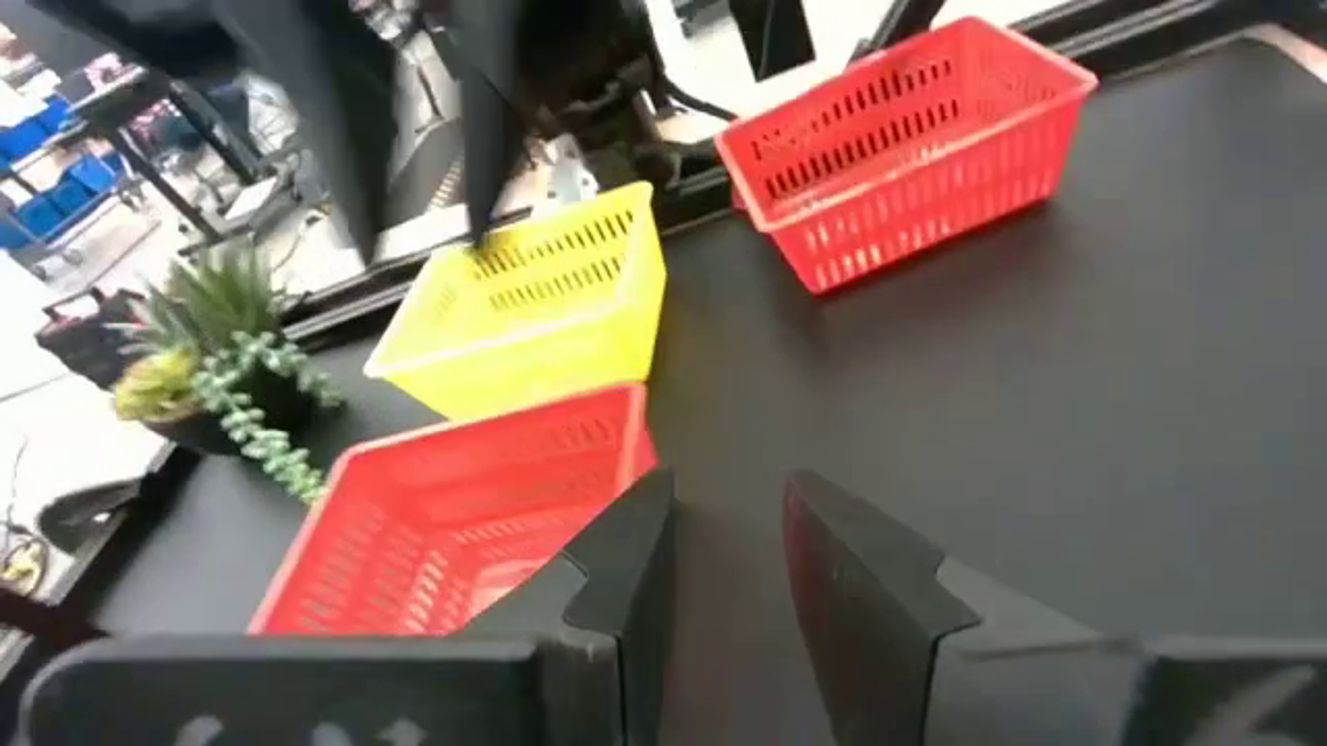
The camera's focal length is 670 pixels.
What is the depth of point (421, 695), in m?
0.04
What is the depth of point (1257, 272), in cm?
25.3
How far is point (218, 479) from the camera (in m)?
0.46
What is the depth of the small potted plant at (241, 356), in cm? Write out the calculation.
Real size ≈ 14.4 cm
Edge pixels: (136, 309), (338, 400)
Apparent size = √((338 - 136)² + (400 - 309)²) = 222 px
Depth = focal length × real size / apparent size = 670 × 14.4 / 222 = 43.5 cm
